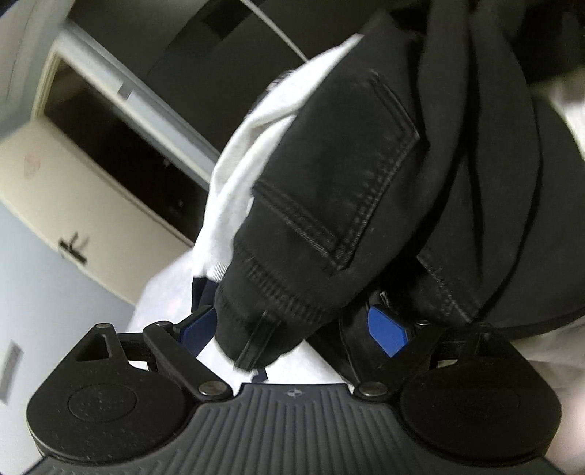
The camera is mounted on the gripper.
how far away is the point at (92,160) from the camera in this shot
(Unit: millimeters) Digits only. 1626
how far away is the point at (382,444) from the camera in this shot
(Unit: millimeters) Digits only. 44
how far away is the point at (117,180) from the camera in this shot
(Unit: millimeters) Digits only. 1843
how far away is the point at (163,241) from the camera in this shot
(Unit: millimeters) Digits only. 1975
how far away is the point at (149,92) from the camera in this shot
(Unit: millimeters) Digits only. 1374
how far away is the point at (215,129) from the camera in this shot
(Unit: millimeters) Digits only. 1611
